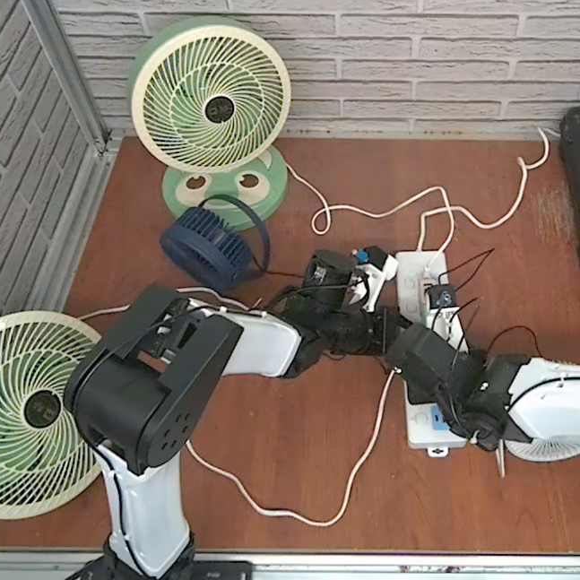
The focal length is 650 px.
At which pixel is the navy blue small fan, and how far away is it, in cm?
(206, 250), 92.3 cm
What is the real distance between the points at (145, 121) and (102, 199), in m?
0.303
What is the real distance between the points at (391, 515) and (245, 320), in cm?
36.6
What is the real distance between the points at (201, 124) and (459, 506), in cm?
62.9
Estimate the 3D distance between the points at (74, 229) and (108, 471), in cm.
69.2
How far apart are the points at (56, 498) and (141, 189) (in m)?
0.533
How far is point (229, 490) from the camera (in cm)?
83.0
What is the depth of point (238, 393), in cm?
91.6
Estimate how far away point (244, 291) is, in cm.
101.2
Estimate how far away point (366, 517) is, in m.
0.814
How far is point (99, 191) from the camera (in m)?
1.161
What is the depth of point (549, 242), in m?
1.080
